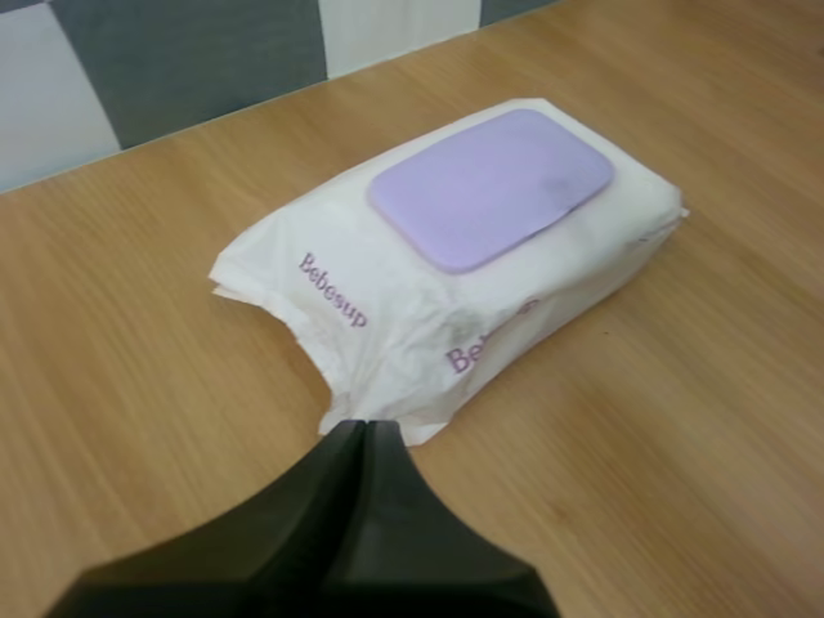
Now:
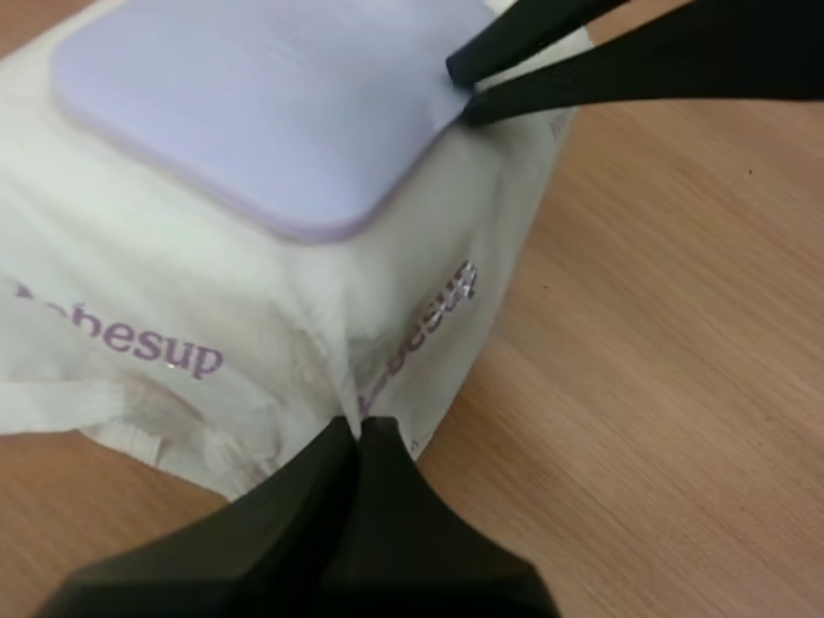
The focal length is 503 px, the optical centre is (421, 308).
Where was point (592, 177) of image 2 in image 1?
[660, 260]
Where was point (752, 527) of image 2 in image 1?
[741, 525]
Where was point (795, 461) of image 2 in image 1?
[794, 490]
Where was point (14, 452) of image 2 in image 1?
[288, 376]
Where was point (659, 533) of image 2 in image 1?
[661, 510]
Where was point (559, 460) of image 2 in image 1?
[594, 446]
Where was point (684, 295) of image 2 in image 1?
[721, 354]
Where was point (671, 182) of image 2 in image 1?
[730, 268]
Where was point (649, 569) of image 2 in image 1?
[648, 530]
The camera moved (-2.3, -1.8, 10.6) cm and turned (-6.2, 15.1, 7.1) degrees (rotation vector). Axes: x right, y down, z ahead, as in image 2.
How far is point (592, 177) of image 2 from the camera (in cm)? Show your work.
In image 1: (660, 260)
Lens distortion: small
Corrected for the turn = (660, 260) rotated by (6.2, -15.1, -7.1) degrees = (505, 191)
Shift in x = 505 - 592 = -87 px
Pixels from centre = 505 - 421 = 84 px
Depth = (focal length * move right - pixels from centre * move ahead) / shift = (503 * (-2.3) - 84 * 10.6) / (-87) = (-1156.9 - 890.4) / (-87) = -2047.3 / (-87) = 23.5 cm
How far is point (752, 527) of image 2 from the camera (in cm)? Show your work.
In image 1: (741, 525)
Lens distortion: small
Corrected for the turn = (741, 525) rotated by (6.2, -15.1, -7.1) degrees = (588, 415)
Shift in x = 588 - 752 = -164 px
Pixels from centre = 588 - 421 = 167 px
Depth = (focal length * move right - pixels from centre * move ahead) / shift = (503 * (-2.3) - 167 * 10.6) / (-164) = (-1156.9 - 1770.2) / (-164) = -2927.1 / (-164) = 17.8 cm
